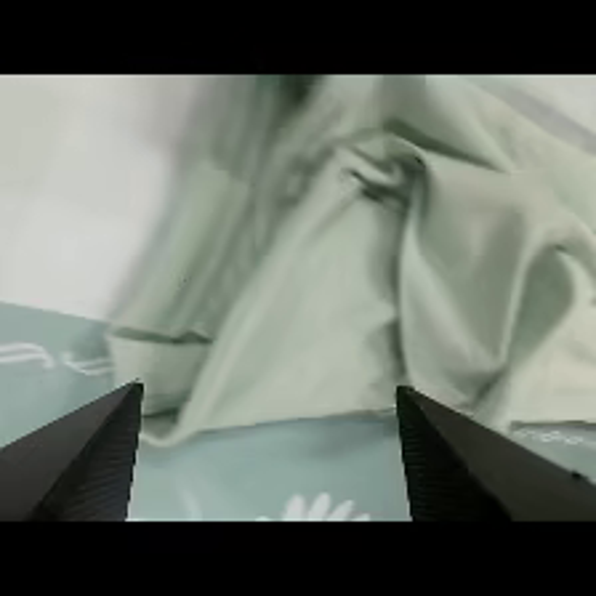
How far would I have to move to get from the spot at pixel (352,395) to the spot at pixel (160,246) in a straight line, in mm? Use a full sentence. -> The distance of the spot at pixel (352,395) from the spot at pixel (160,246) is about 144 millimeters.
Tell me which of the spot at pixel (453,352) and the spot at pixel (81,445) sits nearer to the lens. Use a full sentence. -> For the spot at pixel (453,352) versus the spot at pixel (81,445), closer to the camera is the spot at pixel (81,445).
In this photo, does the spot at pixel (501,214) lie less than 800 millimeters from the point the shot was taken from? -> yes
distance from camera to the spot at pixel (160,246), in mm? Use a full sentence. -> The spot at pixel (160,246) sits 261 millimeters from the camera.
